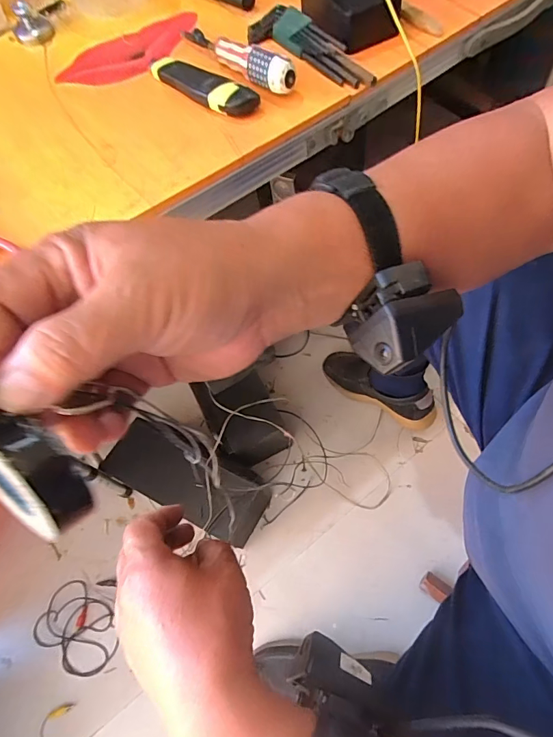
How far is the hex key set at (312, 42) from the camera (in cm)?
47.7
